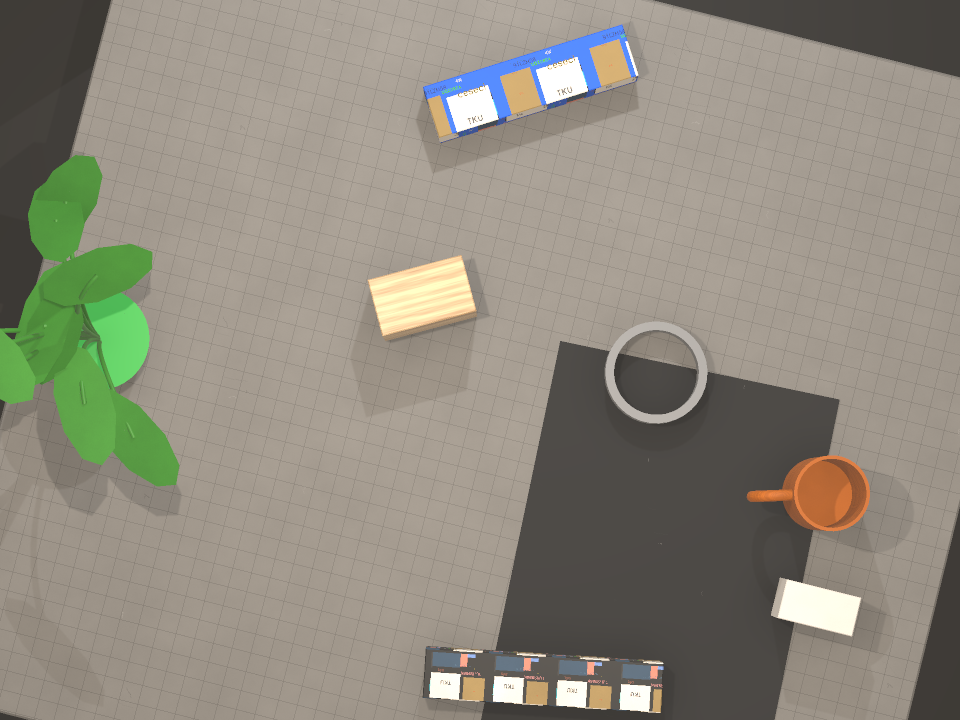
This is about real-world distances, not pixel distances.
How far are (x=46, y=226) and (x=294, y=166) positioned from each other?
299 mm

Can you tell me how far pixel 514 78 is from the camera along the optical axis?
242.8 cm

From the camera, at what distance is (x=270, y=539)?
2.45m

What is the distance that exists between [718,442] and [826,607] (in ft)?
0.59

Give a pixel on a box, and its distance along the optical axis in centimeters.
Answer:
(531,84), 242.8 centimeters

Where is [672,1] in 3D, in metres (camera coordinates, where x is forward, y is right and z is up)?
(3.149, 0.224, 0.416)

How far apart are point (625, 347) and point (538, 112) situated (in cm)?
22.8

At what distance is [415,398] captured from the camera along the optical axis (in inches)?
96.56

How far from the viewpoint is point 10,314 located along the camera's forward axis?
123.30 inches

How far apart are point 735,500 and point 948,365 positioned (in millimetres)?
229

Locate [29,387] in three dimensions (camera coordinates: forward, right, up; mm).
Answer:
(2120, -352, -22)

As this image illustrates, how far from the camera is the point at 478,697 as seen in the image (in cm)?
239.7

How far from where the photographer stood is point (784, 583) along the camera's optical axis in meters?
2.39

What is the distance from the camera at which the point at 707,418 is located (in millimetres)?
2449

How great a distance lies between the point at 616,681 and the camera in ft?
7.87
